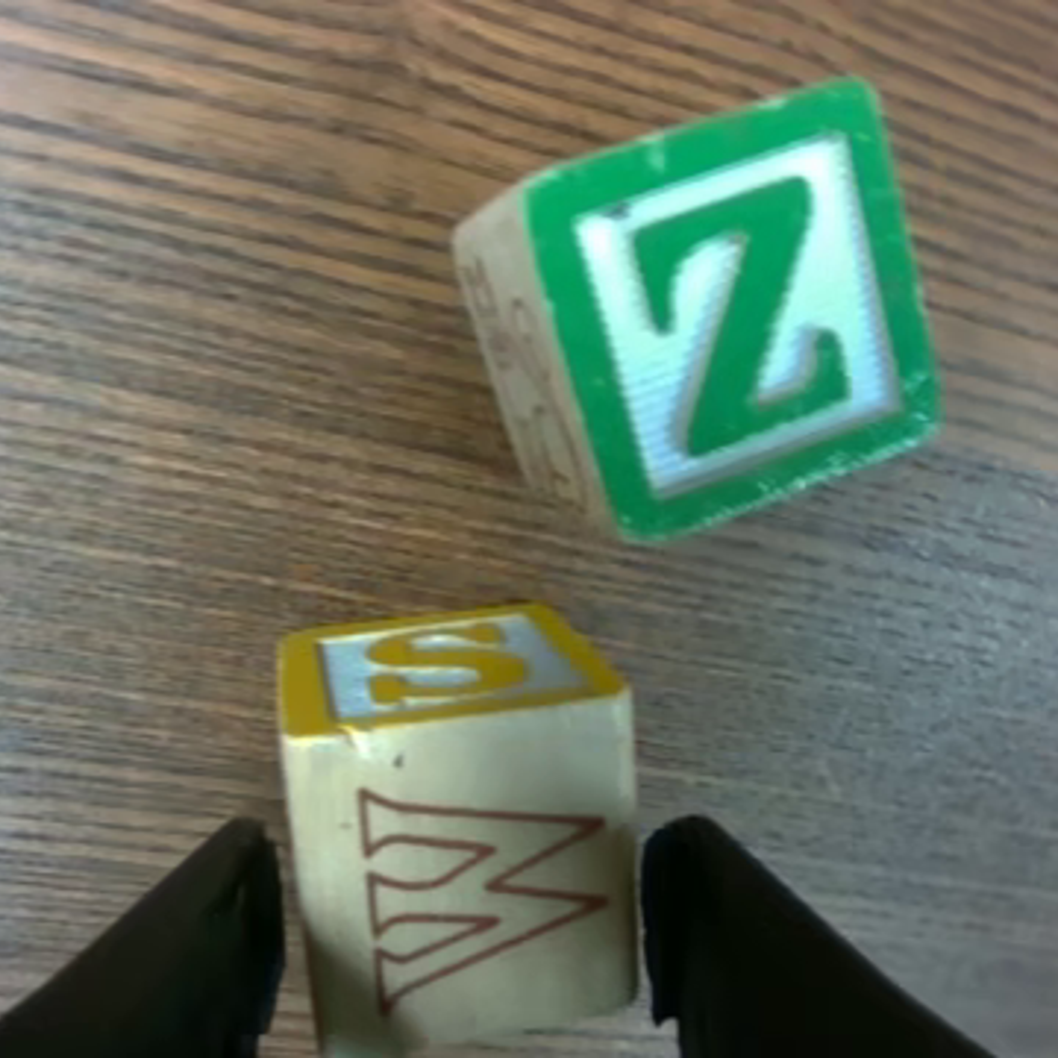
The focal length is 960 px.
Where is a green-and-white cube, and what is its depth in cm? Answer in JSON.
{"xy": [689, 274], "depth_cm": 7.4}
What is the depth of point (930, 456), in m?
0.12
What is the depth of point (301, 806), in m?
0.08
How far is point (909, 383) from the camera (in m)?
0.08
